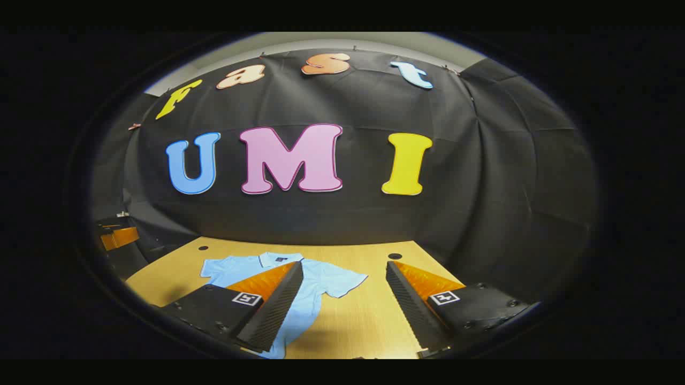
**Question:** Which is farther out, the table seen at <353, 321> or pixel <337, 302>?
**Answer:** pixel <337, 302>

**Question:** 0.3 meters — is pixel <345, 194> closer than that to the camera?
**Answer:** nope

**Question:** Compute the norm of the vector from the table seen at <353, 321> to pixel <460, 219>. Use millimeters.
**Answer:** 700 millimeters

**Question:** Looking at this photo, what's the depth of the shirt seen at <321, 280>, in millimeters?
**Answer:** 469 millimeters

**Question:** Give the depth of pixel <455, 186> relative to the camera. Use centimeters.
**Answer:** 58.4 centimeters

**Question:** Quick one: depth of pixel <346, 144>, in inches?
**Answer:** 20.3 inches

